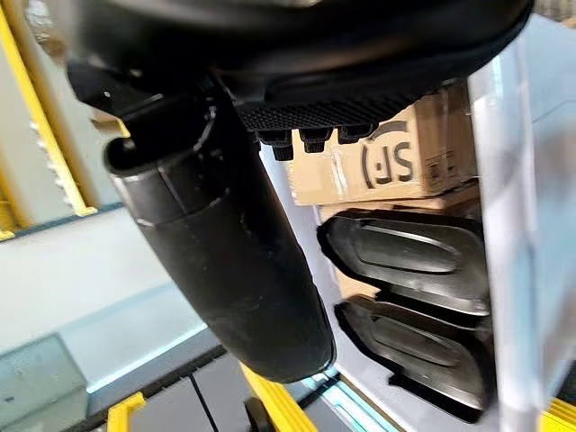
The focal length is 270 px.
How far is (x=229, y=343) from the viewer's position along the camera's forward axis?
0.266 ft

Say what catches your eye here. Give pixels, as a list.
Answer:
- carton (391, 162)

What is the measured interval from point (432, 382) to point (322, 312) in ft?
1.411

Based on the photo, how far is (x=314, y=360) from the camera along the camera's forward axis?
0.093m

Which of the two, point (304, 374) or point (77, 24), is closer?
point (77, 24)

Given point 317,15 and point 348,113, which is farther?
point 348,113

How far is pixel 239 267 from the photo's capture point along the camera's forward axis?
0.068 m

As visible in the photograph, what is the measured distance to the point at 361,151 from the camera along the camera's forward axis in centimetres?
34.8

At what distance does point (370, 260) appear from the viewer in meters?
0.434

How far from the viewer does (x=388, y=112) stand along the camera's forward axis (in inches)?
2.75

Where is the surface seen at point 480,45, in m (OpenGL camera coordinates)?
(0.035, 0.033, -0.049)

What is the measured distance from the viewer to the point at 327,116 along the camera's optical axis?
74 millimetres

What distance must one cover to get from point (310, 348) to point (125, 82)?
0.284 feet

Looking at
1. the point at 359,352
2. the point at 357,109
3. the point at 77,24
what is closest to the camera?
the point at 77,24

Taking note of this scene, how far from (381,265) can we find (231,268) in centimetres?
38.8

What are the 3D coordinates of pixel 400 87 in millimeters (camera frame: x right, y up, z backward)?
(24, 29, -57)

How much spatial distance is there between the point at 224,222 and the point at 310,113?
0.038 metres

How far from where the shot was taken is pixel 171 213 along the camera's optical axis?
58 mm
